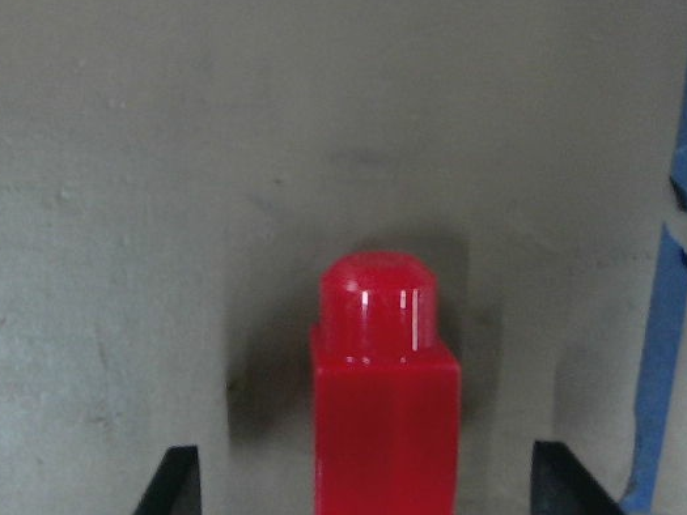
### How far away from the viewer does the red brick at [386, 409] sit? Tell me briefly.
From the viewpoint of this photo, the red brick at [386, 409] is 131 millimeters away.

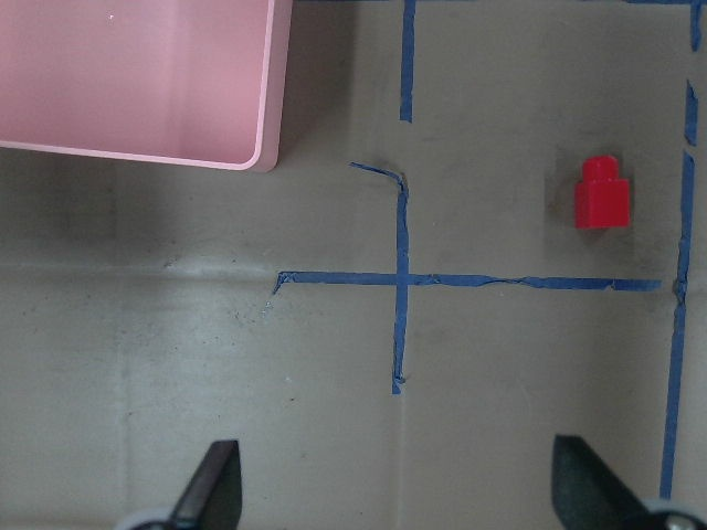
### How far away from the viewer does pixel [505, 110] sit? Tell me briefly.
From the viewpoint of this photo, pixel [505, 110] is 433 millimeters away.

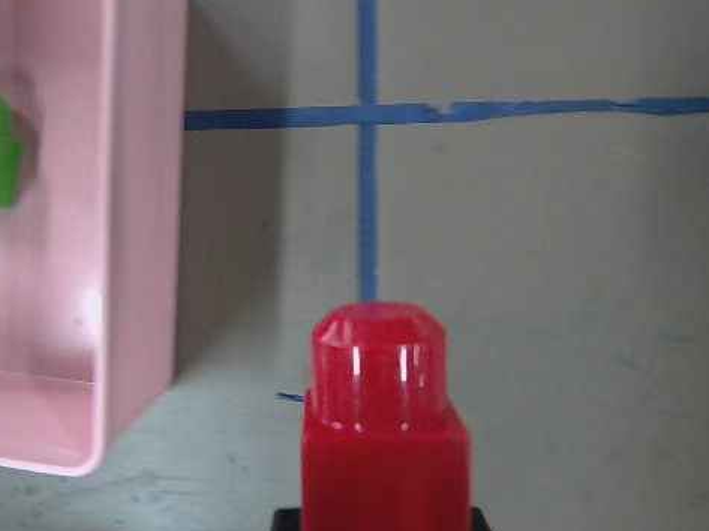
### How far away from the viewer does pixel [582, 503] sit? Tell me briefly.
From the viewpoint of this photo, pixel [582, 503] is 360 millimeters away.

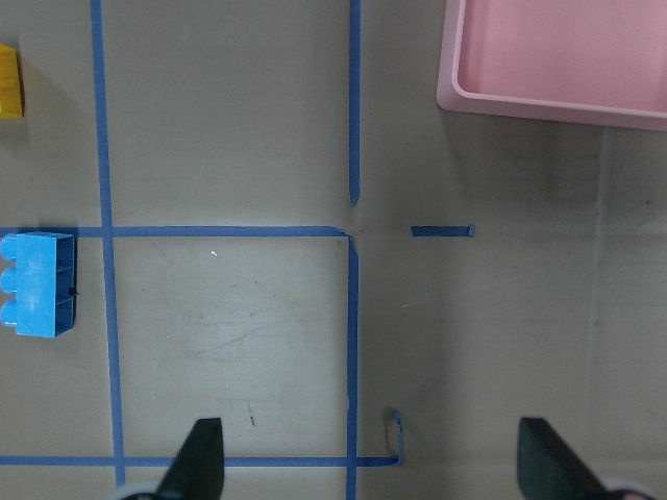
### How far away from the viewer does the blue block at [39, 284] sit? Tell me briefly.
From the viewpoint of this photo, the blue block at [39, 284] is 446 millimeters away.

